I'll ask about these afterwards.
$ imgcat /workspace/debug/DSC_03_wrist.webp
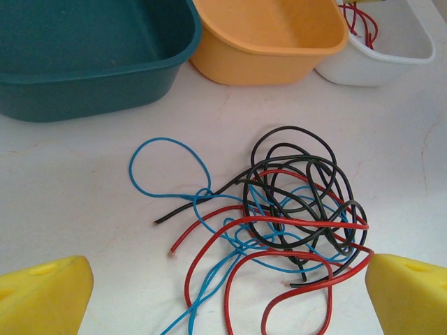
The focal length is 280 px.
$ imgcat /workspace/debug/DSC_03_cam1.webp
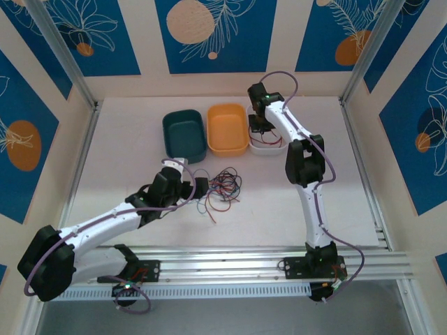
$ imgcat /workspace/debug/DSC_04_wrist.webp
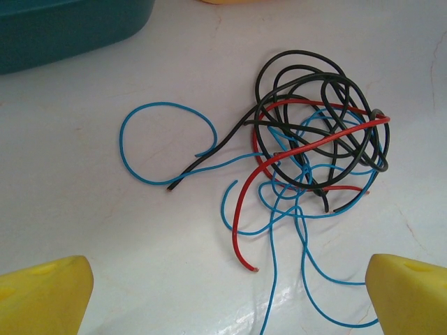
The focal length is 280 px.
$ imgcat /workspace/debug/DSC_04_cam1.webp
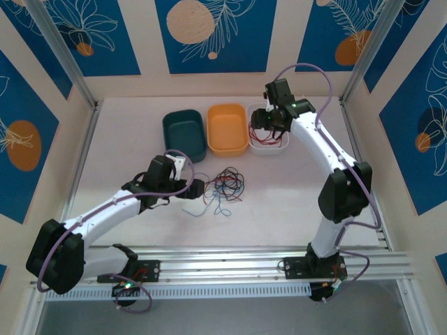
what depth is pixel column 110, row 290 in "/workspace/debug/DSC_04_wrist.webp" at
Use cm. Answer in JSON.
{"value_cm": 15.9}
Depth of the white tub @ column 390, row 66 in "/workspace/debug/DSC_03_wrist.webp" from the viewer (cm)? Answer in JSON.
{"value_cm": 30.8}
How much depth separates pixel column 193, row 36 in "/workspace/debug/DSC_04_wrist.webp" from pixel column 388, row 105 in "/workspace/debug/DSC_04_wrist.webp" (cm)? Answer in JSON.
{"value_cm": 7.1}
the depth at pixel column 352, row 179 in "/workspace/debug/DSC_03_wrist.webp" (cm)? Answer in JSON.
{"value_cm": 29.1}
